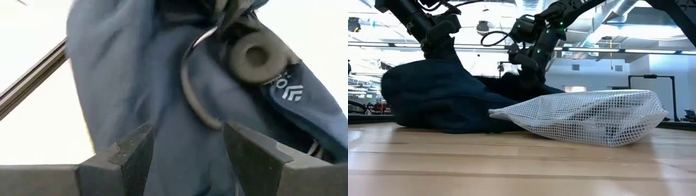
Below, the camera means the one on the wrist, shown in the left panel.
1. For alignment with the white logo at (x=288, y=89), would you move the gripper left or right?
right
2. Looking down the gripper's axis, how far ahead of the tips is the white logo at (x=288, y=89)? Use centimetres.
9.8 centimeters
